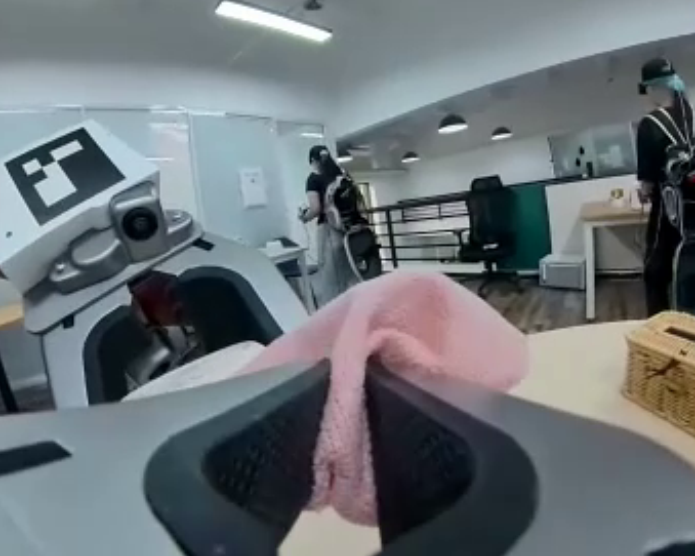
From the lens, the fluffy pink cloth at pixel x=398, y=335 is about 112mm away.
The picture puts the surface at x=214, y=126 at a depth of 3123mm.
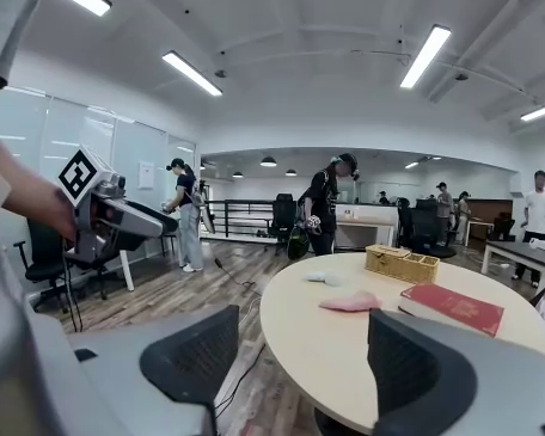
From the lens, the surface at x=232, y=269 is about 2768mm away.
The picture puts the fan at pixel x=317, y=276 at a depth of 652mm.
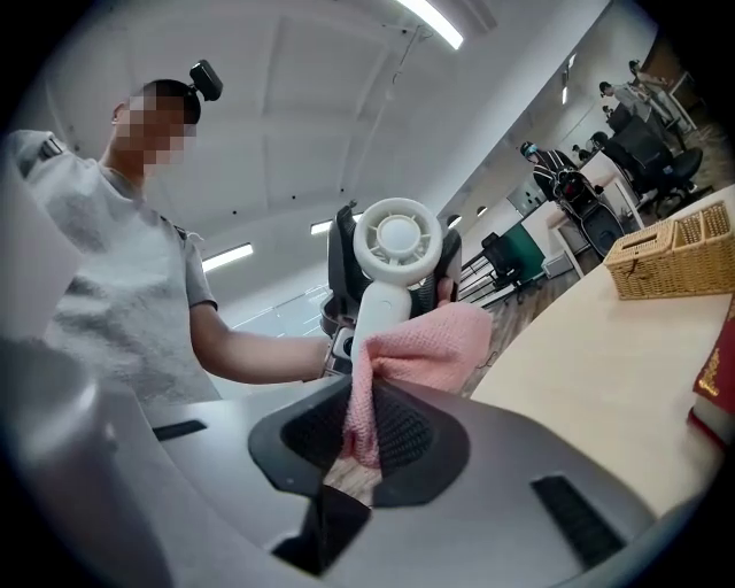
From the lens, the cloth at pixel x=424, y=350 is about 104mm away.
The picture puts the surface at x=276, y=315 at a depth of 3262mm.
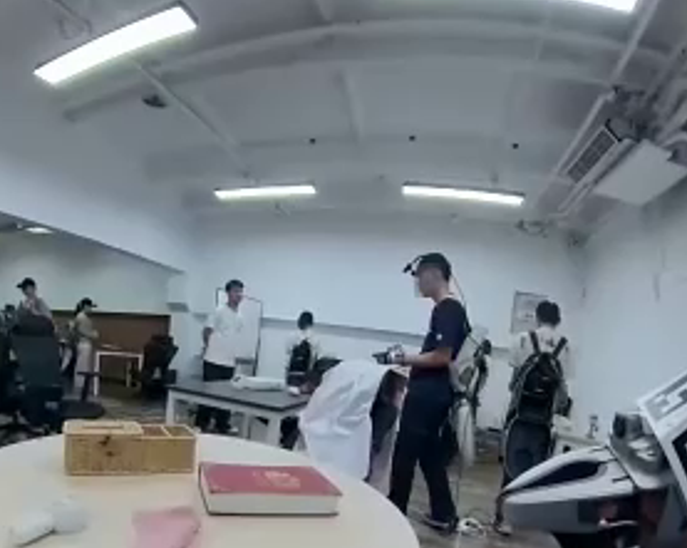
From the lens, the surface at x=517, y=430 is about 2839mm away.
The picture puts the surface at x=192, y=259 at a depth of 5876mm.
